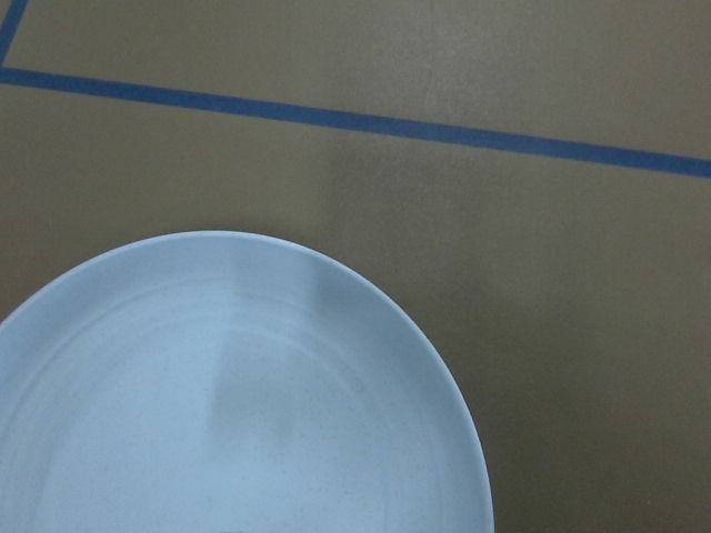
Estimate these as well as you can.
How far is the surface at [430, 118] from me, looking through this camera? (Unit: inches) 10.4
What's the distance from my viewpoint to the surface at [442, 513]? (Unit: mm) 204
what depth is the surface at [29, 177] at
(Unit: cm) 26.2
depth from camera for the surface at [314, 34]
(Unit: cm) 27.9
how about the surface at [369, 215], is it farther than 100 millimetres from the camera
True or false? True.
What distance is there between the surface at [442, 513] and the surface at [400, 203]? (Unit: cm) 13.9
